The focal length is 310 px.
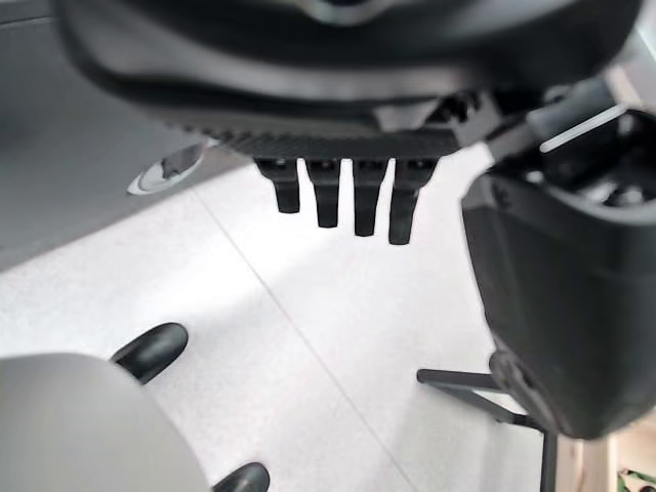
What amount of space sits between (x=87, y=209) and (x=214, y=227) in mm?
195

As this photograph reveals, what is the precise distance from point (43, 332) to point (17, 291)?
0.067 meters

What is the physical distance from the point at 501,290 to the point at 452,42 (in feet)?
0.194

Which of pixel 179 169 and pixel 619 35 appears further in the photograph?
pixel 179 169

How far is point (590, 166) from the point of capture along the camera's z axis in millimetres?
73

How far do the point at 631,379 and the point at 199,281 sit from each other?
1.890ft

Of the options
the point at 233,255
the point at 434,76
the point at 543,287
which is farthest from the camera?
the point at 233,255

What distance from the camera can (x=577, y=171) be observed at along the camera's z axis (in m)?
0.075

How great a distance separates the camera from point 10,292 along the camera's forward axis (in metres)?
0.426

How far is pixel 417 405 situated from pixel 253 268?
0.466 metres

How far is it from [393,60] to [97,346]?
579mm

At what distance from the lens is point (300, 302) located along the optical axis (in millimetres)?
629

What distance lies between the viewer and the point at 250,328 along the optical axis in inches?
22.49

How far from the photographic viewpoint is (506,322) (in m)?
0.090

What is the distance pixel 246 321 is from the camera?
1.870ft

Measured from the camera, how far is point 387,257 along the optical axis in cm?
76.5

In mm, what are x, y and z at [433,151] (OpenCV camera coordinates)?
(21, -25, 77)

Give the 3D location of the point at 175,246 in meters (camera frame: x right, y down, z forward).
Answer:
(-0.299, -0.013, 0.547)

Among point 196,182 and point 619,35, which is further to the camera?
point 196,182

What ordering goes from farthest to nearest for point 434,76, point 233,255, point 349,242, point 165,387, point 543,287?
point 349,242 → point 233,255 → point 165,387 → point 543,287 → point 434,76

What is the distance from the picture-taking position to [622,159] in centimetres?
7.2

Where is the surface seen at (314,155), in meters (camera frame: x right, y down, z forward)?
(-0.008, -0.026, 0.082)

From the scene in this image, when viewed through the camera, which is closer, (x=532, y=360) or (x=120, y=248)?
(x=532, y=360)
